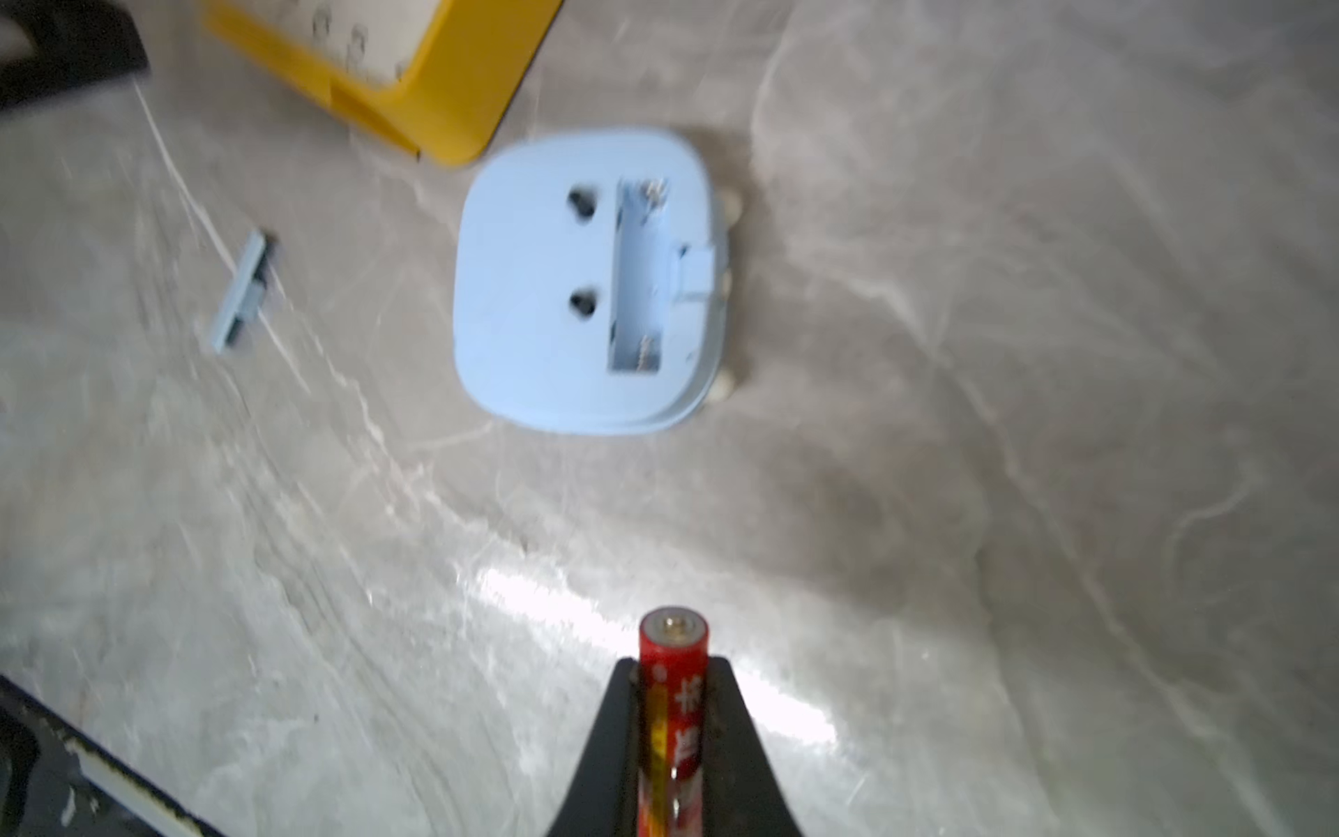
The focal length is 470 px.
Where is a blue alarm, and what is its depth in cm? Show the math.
Position in the image: (537, 291)
Endpoints: (592, 130), (592, 434)
Size in pixels = 434 - 130 = 304 px
Actual size ≈ 9.1 cm
Depth = focal length * actual size / size in pixels = 470 * 9.1 / 304 = 14.1 cm
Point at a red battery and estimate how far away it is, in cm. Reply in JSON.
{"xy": [674, 645], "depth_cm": 8.4}
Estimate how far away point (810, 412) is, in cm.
16.9
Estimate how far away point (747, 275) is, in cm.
17.6
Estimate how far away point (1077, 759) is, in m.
0.144
